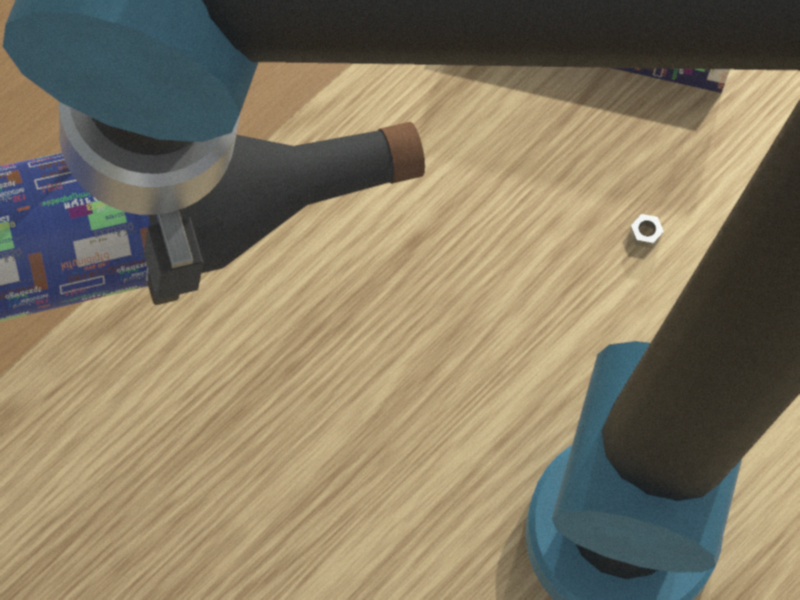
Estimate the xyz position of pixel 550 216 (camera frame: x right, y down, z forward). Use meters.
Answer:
(0.104, -0.058, 1.425)

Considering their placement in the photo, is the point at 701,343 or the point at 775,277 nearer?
the point at 775,277

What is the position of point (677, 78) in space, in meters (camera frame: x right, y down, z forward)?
(0.196, -0.157, 1.455)

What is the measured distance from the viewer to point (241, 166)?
1038 mm

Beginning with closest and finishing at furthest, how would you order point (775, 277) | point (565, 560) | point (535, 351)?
1. point (775, 277)
2. point (565, 560)
3. point (535, 351)

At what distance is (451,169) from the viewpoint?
1437 mm

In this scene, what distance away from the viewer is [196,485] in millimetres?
1354

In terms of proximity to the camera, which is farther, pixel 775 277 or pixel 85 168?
pixel 85 168

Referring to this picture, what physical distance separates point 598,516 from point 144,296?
0.41 m

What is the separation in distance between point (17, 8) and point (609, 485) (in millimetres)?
492

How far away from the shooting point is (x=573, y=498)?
1.14m

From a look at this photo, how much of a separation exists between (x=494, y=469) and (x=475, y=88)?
0.28 metres

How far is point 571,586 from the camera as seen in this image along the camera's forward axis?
1.30 meters

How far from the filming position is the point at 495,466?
1.36 metres

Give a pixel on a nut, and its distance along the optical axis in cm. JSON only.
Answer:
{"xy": [650, 223], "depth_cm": 141.8}

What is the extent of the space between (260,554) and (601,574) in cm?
22.1

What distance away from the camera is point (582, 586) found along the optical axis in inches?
51.06

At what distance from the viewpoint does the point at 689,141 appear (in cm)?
144.6
